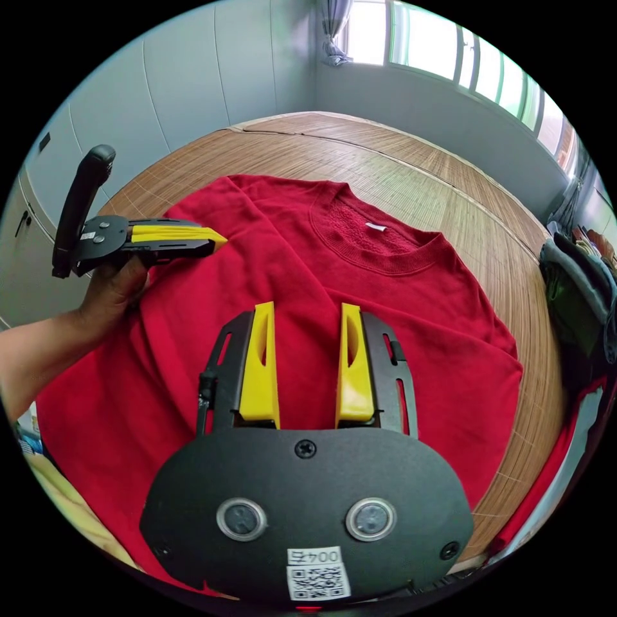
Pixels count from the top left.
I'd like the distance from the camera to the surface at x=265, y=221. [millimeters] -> 231 mm.
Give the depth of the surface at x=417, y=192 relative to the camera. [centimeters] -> 35.3 cm.
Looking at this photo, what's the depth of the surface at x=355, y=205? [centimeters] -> 26.9 cm.
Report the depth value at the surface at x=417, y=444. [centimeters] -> 4.4 cm.
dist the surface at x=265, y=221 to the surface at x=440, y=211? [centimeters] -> 40.8 cm.
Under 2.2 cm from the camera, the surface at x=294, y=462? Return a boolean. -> False
